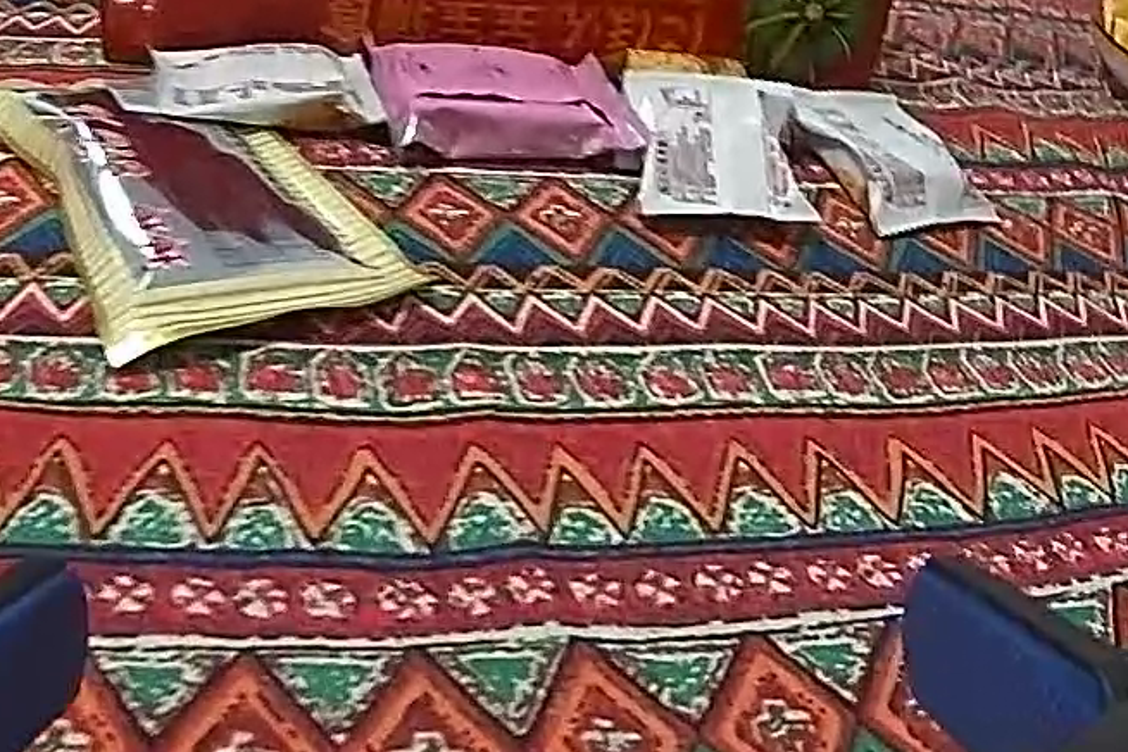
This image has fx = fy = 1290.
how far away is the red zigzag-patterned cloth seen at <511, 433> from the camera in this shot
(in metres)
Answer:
0.318 m.
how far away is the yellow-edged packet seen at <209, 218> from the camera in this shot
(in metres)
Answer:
0.366 m.
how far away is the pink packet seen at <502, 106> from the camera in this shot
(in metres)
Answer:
0.442 m.
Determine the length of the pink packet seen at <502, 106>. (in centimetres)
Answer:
9.1 cm.
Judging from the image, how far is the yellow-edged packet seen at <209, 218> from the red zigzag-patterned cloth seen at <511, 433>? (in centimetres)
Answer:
11.3 cm.
